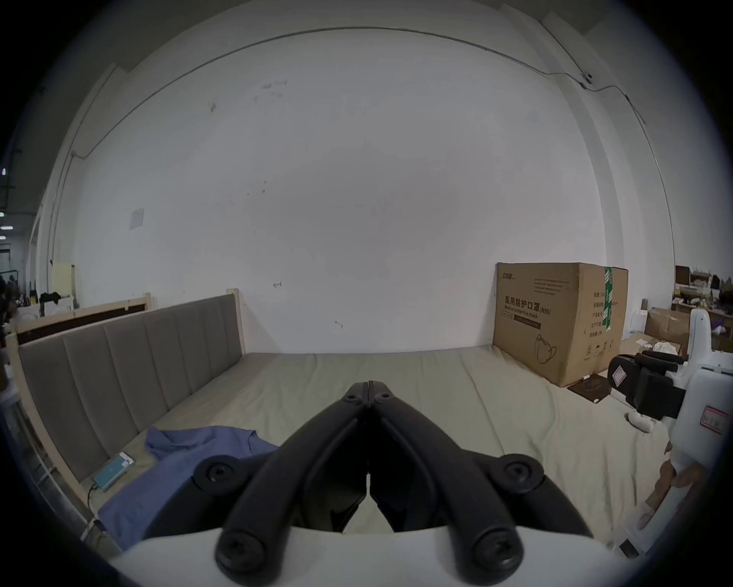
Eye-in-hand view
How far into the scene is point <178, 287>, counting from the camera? About 43.5 in.
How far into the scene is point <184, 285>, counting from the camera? About 43.5 in.
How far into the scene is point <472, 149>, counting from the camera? About 41.5 in.
